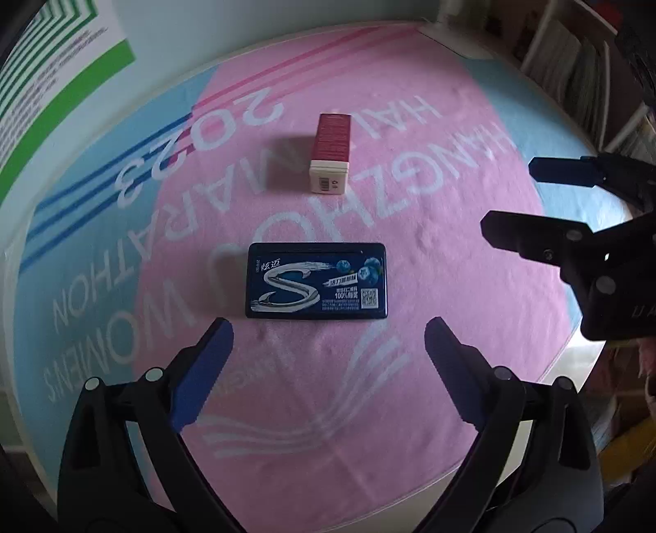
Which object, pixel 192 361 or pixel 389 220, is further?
pixel 389 220

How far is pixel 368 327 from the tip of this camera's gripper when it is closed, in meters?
0.048

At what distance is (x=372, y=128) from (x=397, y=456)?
28.8cm

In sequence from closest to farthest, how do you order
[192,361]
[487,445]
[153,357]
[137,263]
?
1. [487,445]
2. [192,361]
3. [153,357]
4. [137,263]

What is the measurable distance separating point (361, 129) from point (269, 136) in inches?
3.55

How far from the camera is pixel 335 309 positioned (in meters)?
0.152

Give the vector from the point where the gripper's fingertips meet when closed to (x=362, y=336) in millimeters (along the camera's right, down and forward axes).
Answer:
(23, 20, 35)

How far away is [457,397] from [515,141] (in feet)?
1.040

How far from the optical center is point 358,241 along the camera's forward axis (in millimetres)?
189

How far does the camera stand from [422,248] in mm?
186

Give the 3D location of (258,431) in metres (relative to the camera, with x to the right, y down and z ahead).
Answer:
(-0.050, 0.123, 0.143)

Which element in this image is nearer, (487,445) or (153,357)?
(487,445)

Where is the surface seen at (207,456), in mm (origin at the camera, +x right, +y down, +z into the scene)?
(-94, 154, 132)

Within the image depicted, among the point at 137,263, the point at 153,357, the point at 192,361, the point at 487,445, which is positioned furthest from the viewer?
the point at 137,263

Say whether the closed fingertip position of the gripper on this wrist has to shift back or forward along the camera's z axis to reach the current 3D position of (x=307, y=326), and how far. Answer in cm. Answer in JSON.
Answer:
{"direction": "forward", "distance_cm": 3.8}

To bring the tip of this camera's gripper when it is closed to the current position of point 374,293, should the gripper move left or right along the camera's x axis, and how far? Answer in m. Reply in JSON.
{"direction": "right", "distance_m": 0.028}

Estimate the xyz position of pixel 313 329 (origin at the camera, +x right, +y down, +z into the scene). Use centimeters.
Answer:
(-1.1, 4.9, 16.8)

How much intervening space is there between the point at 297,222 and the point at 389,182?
85mm

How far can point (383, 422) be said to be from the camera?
0.145 m

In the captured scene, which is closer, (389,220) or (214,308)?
(214,308)

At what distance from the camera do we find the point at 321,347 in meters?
0.164

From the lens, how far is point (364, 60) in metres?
0.282

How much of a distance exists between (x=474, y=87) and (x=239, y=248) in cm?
38.7

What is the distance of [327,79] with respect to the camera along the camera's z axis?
0.858ft

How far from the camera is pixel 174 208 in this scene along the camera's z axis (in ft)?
0.661

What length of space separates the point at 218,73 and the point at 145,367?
1.286 feet

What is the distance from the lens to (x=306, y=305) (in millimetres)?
153
